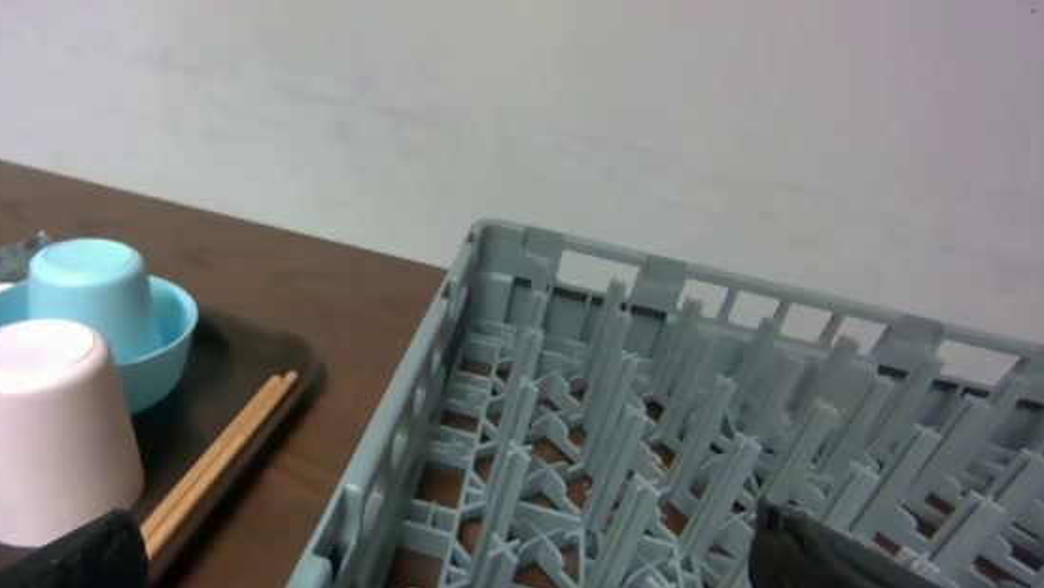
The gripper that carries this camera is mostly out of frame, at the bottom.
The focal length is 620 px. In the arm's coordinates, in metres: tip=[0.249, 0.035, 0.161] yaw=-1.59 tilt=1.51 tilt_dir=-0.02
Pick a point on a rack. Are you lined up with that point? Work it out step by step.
Rack: pixel (630, 435)
Spot straight below the gripper: below the image
Gap right in the image: about 0.114 m
Gap up in the image: about 0.191 m
Image right, in the arm's axes = (cos(yaw), sin(yaw)) = (cos(-1.59), sin(-1.59)) = (-0.019, -1.000)
Image up, in the arm's axes = (-sin(yaw), cos(yaw)) = (1.000, -0.019)
Move = gap right * image right + gap up * image up = 0.114 * (-0.019, -1.000) + 0.191 * (1.000, -0.019) = (0.189, -0.118) m
New position = tip + move = (0.249, 0.035) + (0.189, -0.118) = (0.438, -0.083) m
Distance to move = sqrt(0.189^2 + (-0.118)^2) = 0.223 m
Lined up (within 0.02 m)? 0.223 >= 0.02, so no
